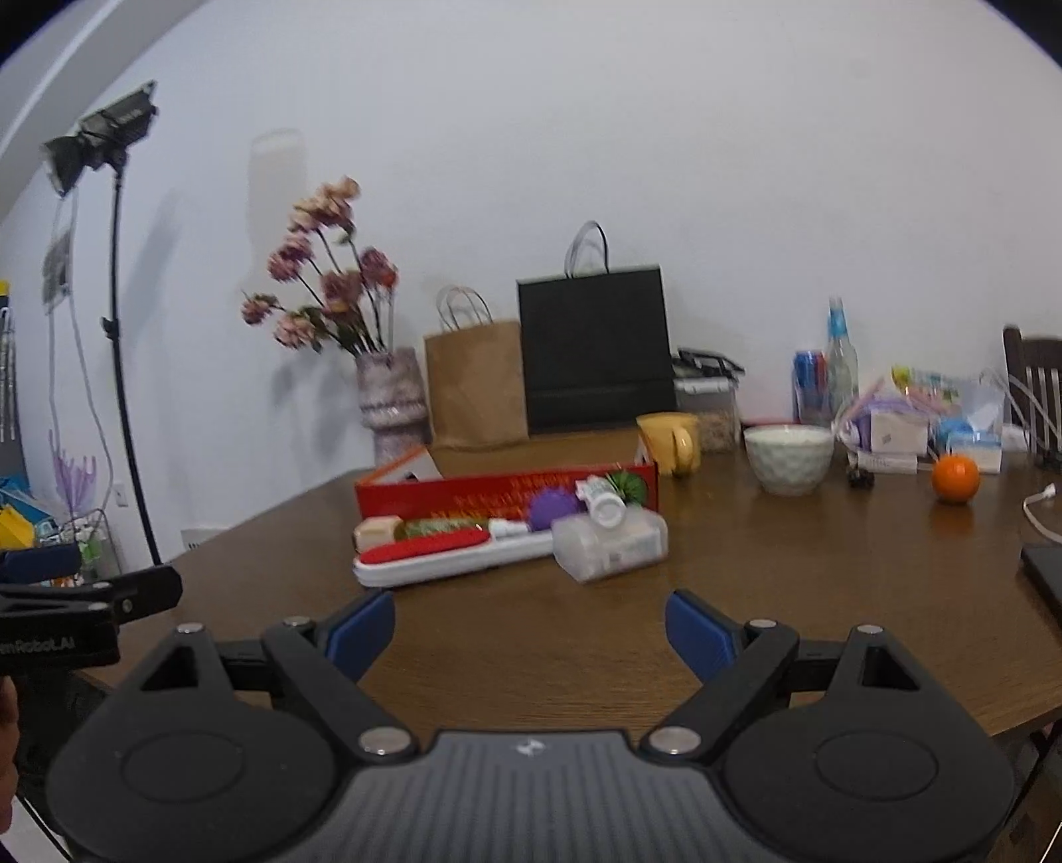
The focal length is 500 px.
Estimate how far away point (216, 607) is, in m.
0.405
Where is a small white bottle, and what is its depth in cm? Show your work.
Location: (588, 549)
Edge pixels: (554, 553), (667, 531)
Span in the image = √((667 - 554)² + (553 - 531)²) = 115 px
Actual span ≈ 9.9 cm
Distance from the camera = focal length × actual span / span in the image = 500 × 9.9 / 115 = 43.0 cm
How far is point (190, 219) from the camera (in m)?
1.028
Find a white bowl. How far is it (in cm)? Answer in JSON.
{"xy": [787, 457], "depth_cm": 52.1}
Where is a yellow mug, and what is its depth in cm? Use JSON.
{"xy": [672, 439], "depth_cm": 68.0}
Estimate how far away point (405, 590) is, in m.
0.422
